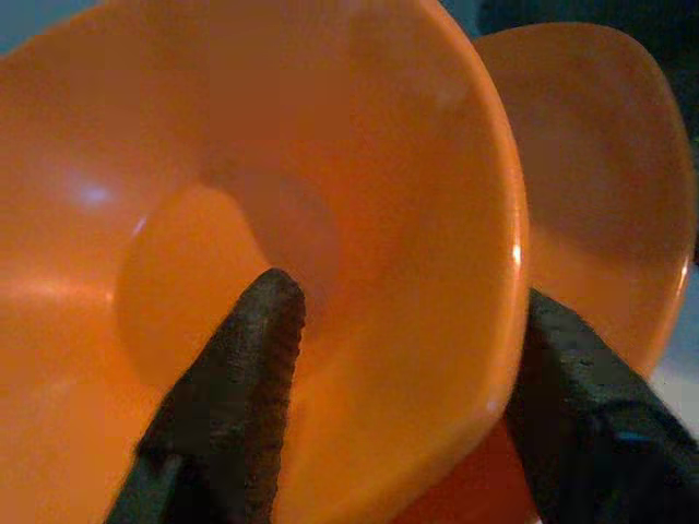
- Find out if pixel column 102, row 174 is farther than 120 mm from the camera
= Yes
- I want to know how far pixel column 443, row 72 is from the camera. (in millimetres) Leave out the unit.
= 85
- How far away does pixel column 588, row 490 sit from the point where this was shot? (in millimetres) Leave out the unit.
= 63
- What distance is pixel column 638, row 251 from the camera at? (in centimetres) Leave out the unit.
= 11.1
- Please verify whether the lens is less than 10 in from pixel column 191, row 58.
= Yes
